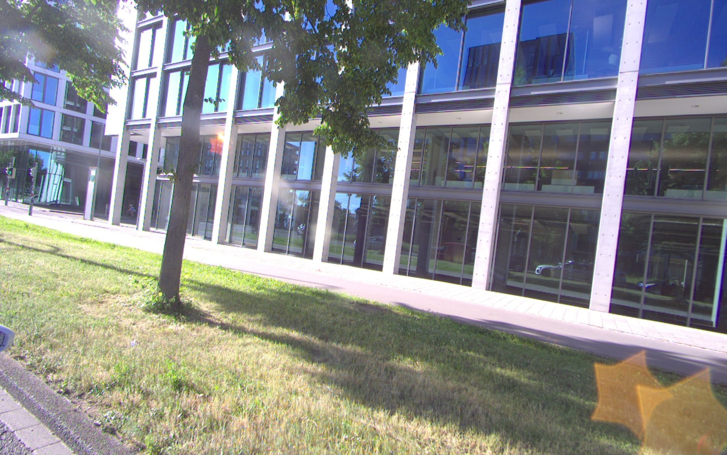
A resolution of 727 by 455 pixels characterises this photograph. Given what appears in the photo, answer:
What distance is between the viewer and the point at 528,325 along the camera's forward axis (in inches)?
332

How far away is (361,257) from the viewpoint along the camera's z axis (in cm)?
2046

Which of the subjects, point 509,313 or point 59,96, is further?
point 59,96

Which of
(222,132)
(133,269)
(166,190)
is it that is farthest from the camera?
(166,190)

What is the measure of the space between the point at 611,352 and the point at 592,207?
8.21 m

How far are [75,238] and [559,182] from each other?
1001 inches

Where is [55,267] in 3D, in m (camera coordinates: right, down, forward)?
(-6.22, 0.59, 7.50)

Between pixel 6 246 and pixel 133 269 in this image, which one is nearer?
pixel 133 269

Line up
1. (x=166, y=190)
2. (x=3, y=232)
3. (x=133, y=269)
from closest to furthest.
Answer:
(x=133, y=269) → (x=3, y=232) → (x=166, y=190)

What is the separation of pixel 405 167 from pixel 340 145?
30.1 feet

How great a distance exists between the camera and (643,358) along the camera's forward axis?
6669 millimetres

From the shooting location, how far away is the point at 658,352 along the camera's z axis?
7.35 m

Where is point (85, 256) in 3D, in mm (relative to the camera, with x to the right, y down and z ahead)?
(-7141, 456, 9547)

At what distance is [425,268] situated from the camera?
18.5 meters

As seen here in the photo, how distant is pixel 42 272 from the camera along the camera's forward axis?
6838 millimetres

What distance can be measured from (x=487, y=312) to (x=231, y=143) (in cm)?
1744

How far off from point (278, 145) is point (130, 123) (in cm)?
1515

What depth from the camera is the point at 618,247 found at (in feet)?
38.0

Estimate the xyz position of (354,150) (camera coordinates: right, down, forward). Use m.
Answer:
(-0.19, -1.53, 6.78)

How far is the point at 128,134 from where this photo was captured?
2763cm

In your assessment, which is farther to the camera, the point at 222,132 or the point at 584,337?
the point at 222,132

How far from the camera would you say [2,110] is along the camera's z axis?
1598 inches

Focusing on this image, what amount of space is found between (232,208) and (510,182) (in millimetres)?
18588
